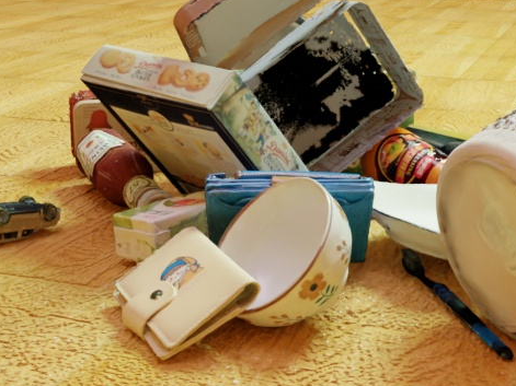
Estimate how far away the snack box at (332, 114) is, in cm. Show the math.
Edges: (293, 147), (406, 68)
Physical size ~ 15.0 cm
Size in the image = sqrt((406 - 293)**2 + (147 - 68)**2) = 138 px
Focal length ~ 1010 px
Distance = focal length * physical size / size in the image = 1010 * 15.0 / 138 = 109.8 cm
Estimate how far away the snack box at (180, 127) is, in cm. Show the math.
Edges: (83, 69), (305, 168)
Physical size ~ 22.0 cm
Size in the image = sqrt((305 - 83)**2 + (168 - 69)**2) = 243 px
Distance = focal length * physical size / size in the image = 1010 * 22.0 / 243 = 91.4 cm
